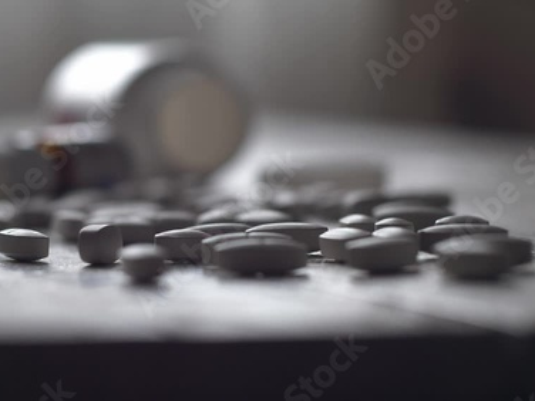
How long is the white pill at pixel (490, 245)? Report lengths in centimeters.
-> 1.7cm
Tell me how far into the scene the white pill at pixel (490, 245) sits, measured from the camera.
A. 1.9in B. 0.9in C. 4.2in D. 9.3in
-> D.
